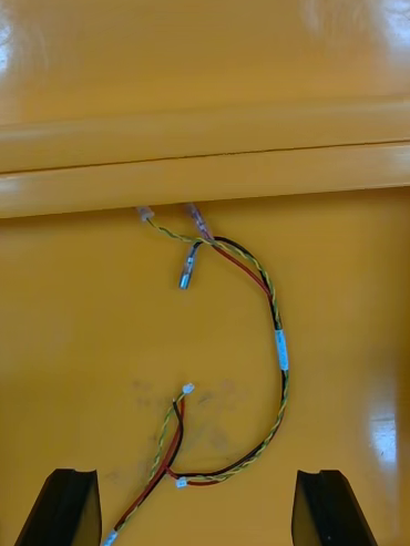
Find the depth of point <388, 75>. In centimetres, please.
Approximately 20.3 centimetres.
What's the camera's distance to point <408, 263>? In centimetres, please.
Approximately 22.7 centimetres.
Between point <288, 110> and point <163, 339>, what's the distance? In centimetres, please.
Approximately 13.5 centimetres.
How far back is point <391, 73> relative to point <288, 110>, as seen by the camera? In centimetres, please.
Approximately 5.8 centimetres.
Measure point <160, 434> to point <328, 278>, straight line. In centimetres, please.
Approximately 12.8 centimetres.
